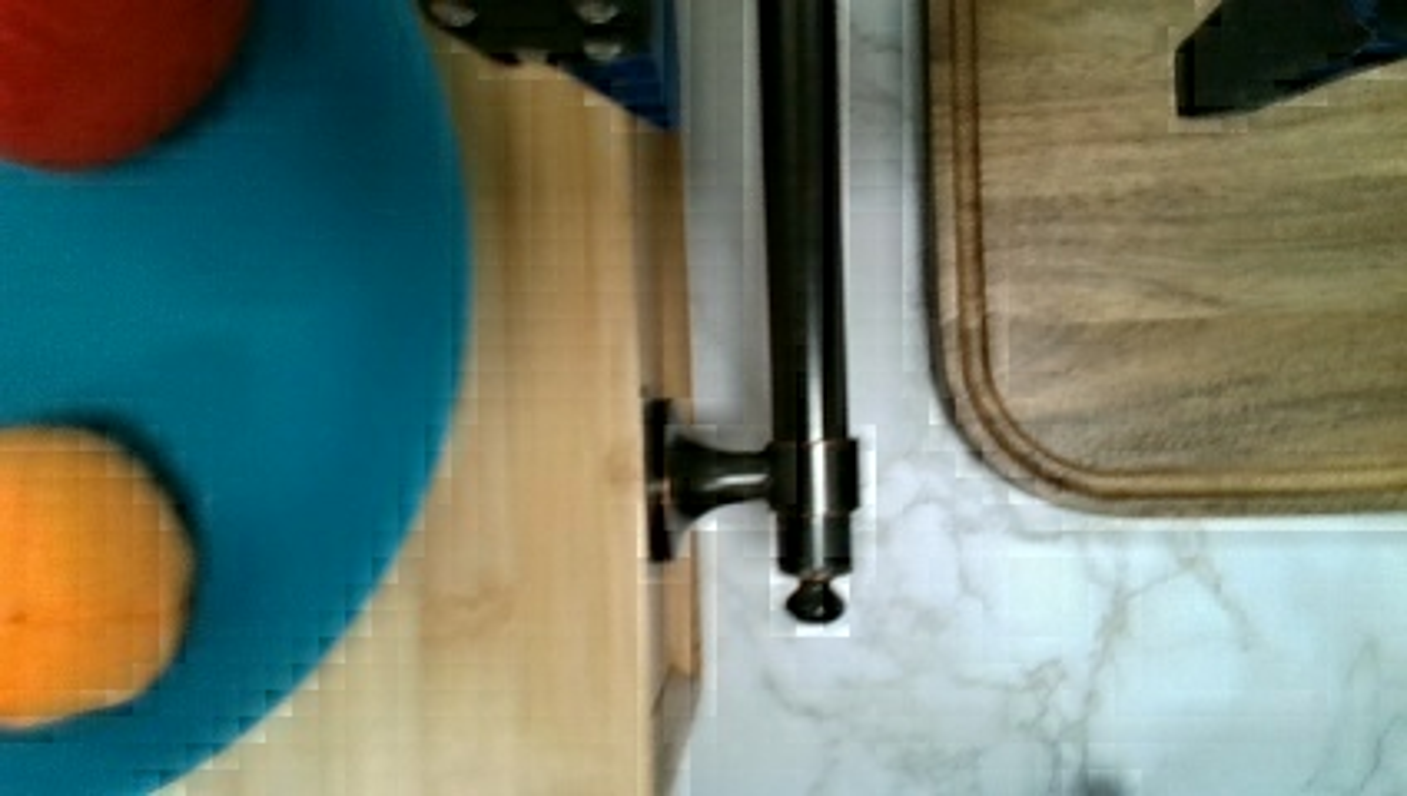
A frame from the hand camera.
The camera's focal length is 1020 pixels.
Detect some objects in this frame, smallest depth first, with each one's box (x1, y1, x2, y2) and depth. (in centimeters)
- red fruit: [0, 0, 252, 169], 18.5 cm
- orange fruit: [0, 428, 196, 730], 19.6 cm
- blue plate: [0, 0, 468, 796], 22.8 cm
- dark metal bar handle: [757, 0, 859, 624], 26.5 cm
- wooden cutting board: [929, 0, 1407, 514], 33.1 cm

